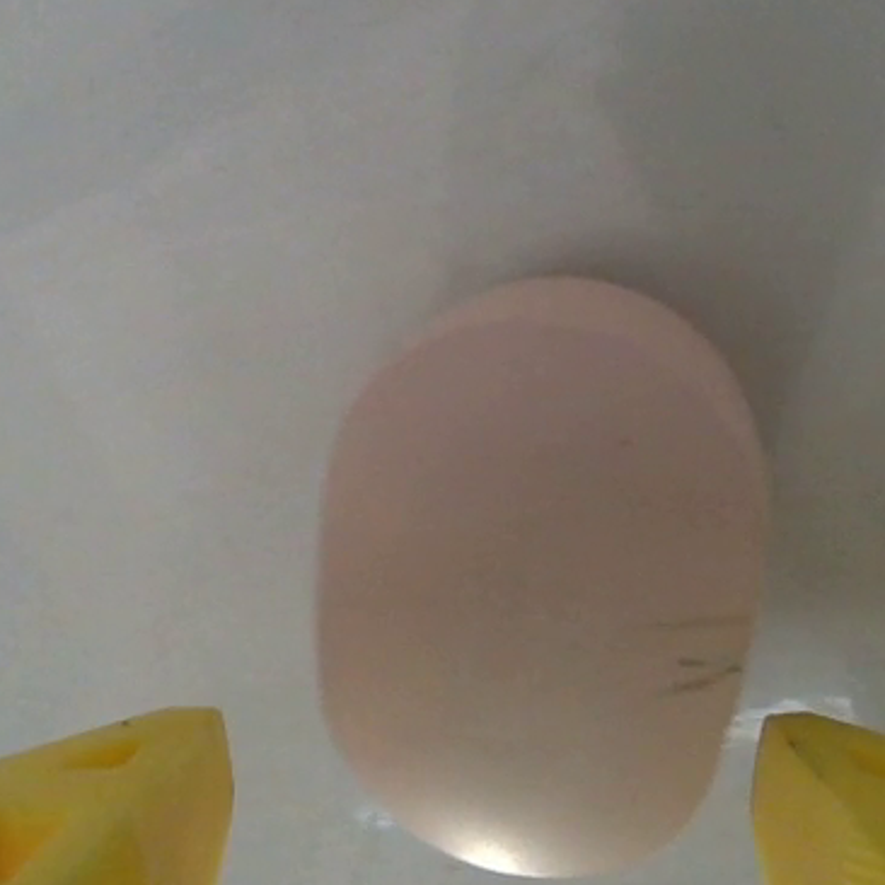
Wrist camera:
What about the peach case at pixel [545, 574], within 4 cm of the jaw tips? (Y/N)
Y
